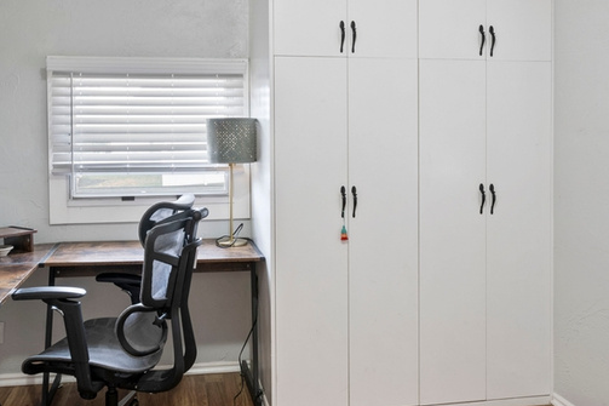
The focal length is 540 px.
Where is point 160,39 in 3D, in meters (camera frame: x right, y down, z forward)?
(-0.85, -0.96, 3.03)

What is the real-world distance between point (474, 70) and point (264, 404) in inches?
79.2

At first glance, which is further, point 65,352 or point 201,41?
point 201,41

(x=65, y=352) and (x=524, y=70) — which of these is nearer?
(x=65, y=352)

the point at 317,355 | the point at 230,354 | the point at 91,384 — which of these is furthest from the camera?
the point at 230,354

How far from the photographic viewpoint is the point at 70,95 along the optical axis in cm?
295

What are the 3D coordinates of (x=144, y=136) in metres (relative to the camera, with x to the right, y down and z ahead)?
(-0.94, -0.40, 3.10)

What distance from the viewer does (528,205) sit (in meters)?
2.99

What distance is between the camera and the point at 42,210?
9.91 ft

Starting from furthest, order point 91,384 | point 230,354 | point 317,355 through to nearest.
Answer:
point 230,354 → point 317,355 → point 91,384

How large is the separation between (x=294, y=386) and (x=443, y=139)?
143cm

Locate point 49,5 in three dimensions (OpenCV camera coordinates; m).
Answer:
(-1.45, -1.12, 2.88)

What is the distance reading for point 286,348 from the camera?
8.99ft

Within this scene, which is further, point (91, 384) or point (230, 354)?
point (230, 354)

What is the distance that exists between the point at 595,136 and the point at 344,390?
1.73m

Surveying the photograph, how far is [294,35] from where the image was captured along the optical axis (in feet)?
8.40

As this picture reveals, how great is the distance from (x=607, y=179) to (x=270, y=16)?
174cm

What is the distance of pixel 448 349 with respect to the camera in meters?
2.96

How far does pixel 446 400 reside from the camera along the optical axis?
2.99m

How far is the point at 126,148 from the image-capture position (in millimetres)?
3084

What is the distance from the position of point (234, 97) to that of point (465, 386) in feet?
6.55

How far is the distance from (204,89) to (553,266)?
7.05 feet

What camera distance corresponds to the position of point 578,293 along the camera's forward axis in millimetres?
2901
